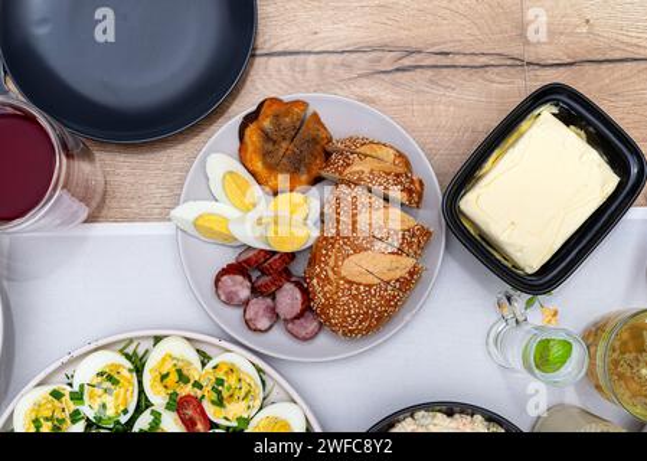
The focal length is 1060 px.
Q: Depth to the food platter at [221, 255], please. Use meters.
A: 1.053
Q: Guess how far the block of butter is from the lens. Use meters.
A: 0.983
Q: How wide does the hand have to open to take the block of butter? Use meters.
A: 0.098
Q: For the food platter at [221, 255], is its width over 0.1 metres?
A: Yep.
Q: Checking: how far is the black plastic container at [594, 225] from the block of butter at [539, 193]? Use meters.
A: 0.061
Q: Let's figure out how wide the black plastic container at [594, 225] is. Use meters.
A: 0.145
